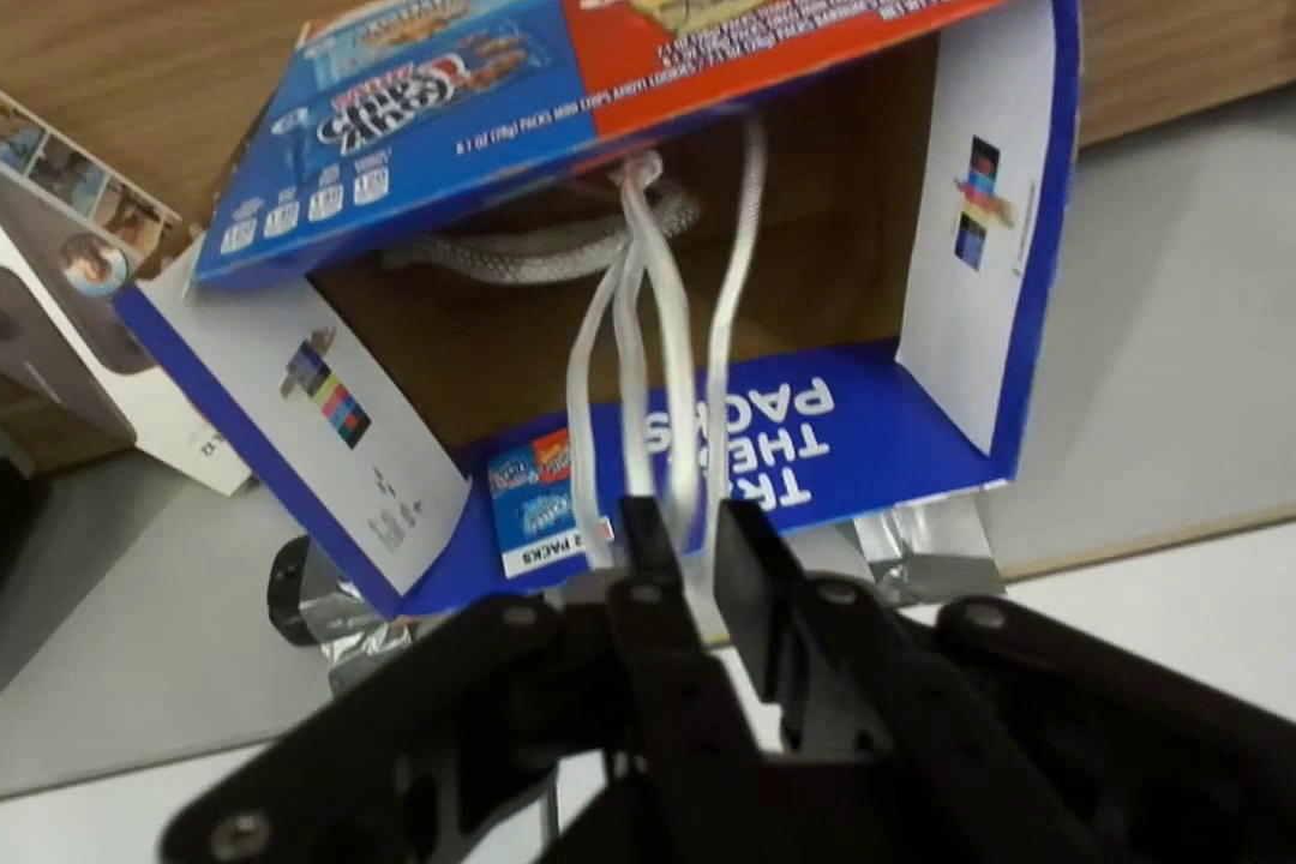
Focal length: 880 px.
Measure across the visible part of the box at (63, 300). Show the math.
Actual span: about 12.2 cm
Edge pixels: (18, 381), (130, 184)
Span in pixels = sqrt((130 - 18)^2 + (381 - 184)^2) = 227 px
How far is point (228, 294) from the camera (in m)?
0.276
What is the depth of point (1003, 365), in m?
0.274
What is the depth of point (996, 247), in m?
0.260
